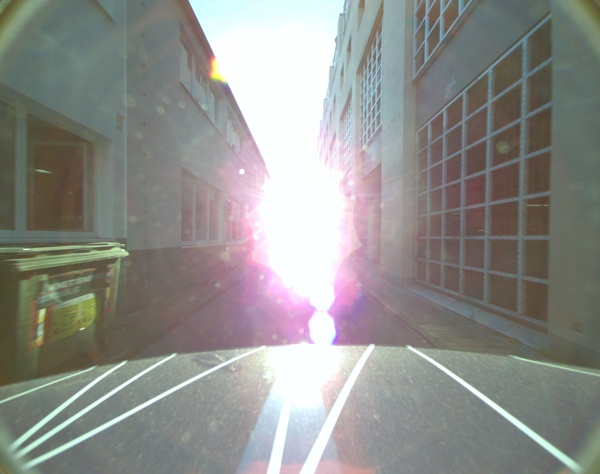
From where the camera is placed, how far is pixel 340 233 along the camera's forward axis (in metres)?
20.9

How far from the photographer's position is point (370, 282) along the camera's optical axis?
751 centimetres

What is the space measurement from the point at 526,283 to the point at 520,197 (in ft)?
4.22

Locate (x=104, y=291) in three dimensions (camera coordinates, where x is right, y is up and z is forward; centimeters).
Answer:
(-234, -62, 250)

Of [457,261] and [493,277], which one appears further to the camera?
[457,261]

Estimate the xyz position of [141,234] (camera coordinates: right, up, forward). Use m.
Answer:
(-3.08, 0.09, 4.05)

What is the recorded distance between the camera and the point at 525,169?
10.2ft

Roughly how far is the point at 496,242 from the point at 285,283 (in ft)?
19.5

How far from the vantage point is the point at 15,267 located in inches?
83.5

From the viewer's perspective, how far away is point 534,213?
2.99m

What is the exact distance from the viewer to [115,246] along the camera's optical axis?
3534 millimetres

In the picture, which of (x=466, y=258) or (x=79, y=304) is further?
(x=466, y=258)

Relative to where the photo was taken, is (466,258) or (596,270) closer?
(596,270)

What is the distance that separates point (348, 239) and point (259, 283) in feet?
33.8

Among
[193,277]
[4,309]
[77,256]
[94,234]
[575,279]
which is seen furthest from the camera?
[193,277]

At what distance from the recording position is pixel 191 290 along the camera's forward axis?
5878 millimetres

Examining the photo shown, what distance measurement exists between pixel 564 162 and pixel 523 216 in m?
0.97

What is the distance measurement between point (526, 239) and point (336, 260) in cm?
1140

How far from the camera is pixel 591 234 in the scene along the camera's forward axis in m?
2.14

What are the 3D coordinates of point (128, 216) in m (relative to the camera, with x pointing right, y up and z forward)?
(-3.09, 0.42, 3.77)

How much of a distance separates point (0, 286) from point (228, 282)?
19.6ft

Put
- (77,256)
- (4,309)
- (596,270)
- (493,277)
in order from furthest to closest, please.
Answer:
(493,277), (77,256), (596,270), (4,309)

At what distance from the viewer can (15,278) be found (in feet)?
5.24
